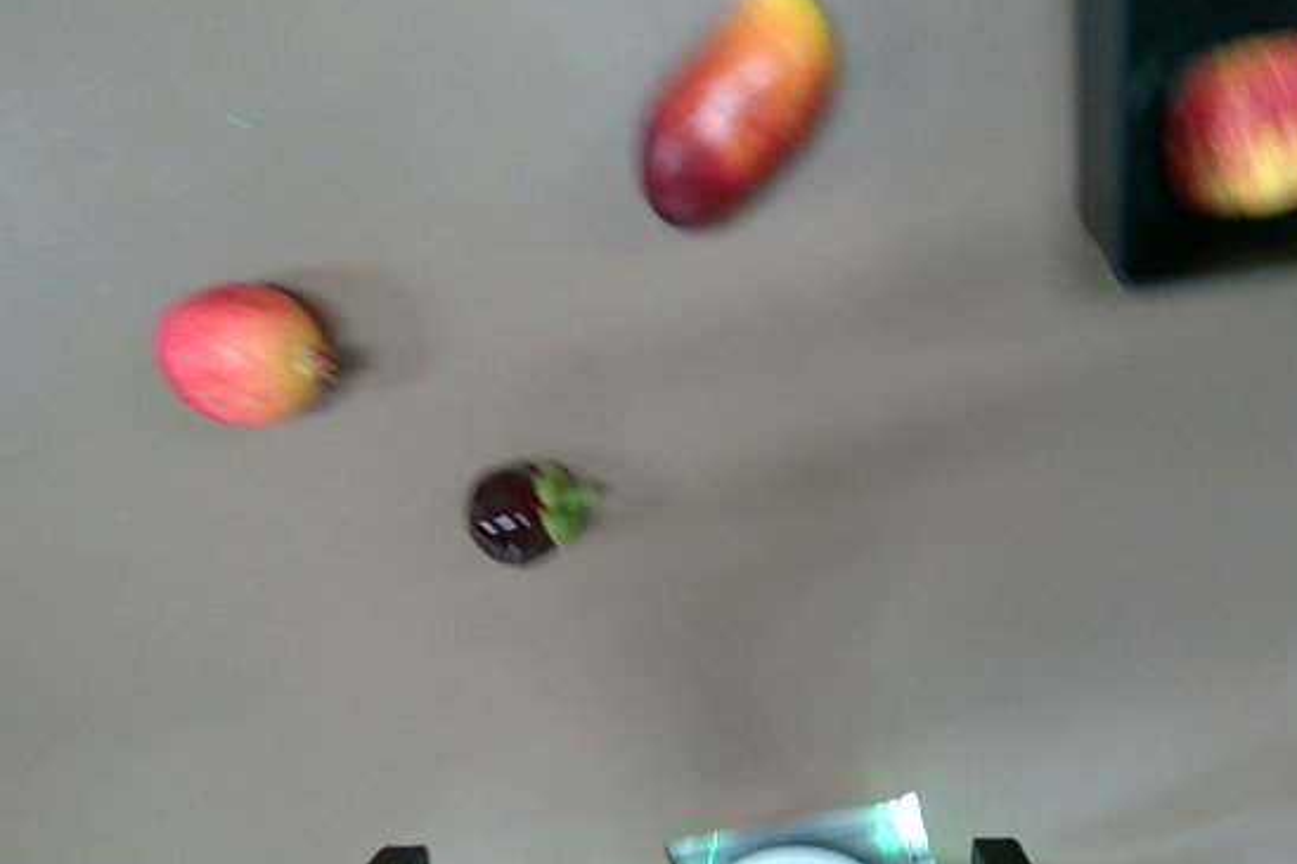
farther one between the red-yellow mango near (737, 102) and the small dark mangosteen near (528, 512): small dark mangosteen
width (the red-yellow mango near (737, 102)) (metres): 0.07
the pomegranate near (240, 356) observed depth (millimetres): 471
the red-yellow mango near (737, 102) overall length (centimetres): 12
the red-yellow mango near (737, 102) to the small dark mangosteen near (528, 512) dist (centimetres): 24
